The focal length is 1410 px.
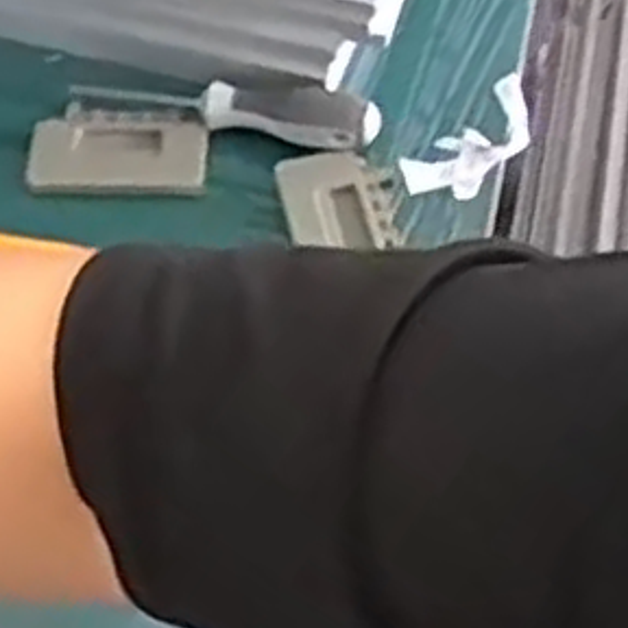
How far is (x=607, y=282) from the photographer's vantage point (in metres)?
0.308

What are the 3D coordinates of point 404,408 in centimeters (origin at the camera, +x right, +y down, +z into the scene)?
(2.0, 2.0, 30.2)

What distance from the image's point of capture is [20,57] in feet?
2.501

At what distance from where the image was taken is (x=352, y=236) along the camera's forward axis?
0.687m

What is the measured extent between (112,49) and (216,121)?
78mm

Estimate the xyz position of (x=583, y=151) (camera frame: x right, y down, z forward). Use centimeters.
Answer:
(17.8, -10.7, 92.9)

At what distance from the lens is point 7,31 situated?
0.751 metres

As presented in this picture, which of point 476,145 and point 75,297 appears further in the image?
point 476,145

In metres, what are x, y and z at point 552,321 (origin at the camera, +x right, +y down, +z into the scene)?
(0.052, 0.002, 0.304)

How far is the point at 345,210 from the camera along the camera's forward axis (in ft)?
2.254

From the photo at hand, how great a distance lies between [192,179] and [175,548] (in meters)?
0.376

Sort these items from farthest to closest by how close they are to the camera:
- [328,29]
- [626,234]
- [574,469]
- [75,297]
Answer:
[626,234]
[328,29]
[75,297]
[574,469]

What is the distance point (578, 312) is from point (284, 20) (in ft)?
1.348

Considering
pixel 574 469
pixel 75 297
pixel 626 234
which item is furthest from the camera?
pixel 626 234

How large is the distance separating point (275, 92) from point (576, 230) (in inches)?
11.56

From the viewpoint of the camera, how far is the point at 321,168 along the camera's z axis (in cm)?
68.9

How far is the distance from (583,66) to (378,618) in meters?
0.705

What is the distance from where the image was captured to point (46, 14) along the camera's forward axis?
28.89 inches

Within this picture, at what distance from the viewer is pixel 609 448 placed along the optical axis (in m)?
0.292

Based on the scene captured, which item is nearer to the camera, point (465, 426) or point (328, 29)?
point (465, 426)

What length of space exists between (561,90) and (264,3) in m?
0.321

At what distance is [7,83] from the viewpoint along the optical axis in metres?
0.787
